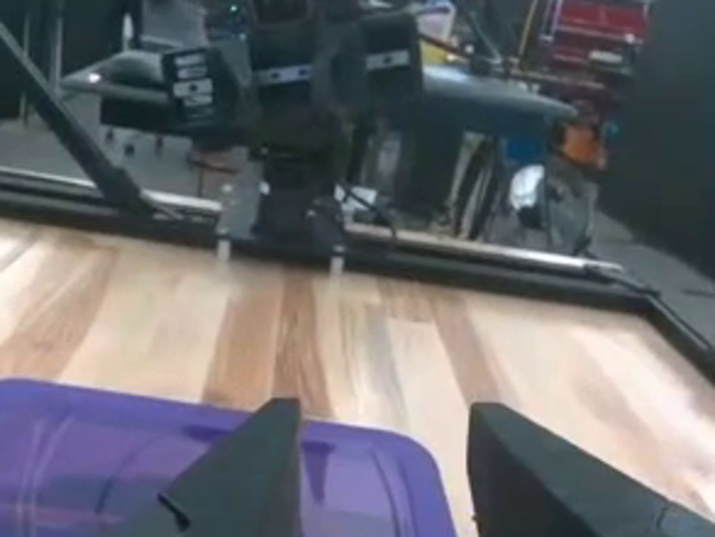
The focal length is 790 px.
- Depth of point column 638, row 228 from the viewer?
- 447.0 centimetres
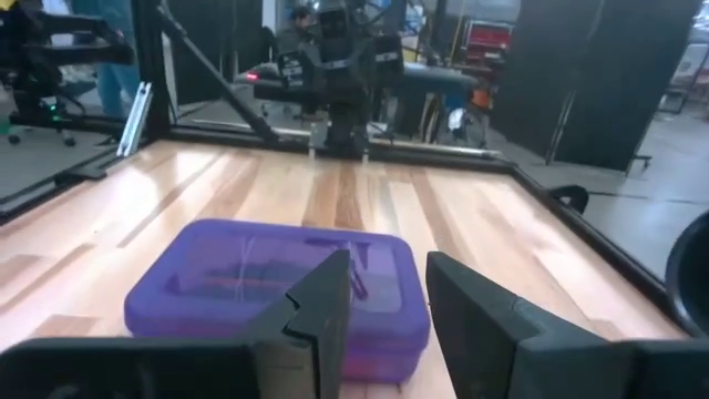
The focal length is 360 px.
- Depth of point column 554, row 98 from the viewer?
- 358.7 centimetres
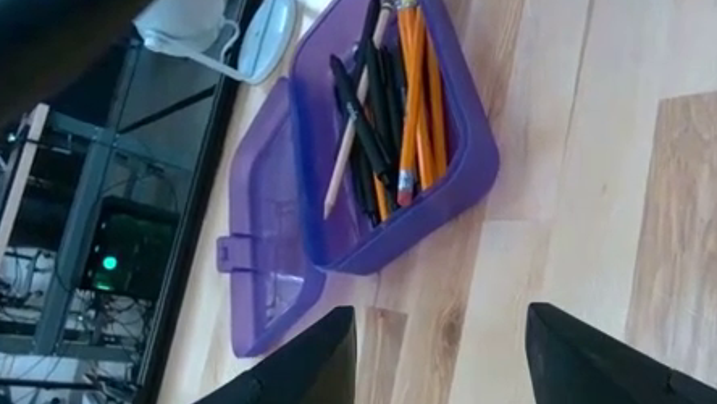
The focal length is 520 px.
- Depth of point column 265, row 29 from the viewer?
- 59.6 centimetres
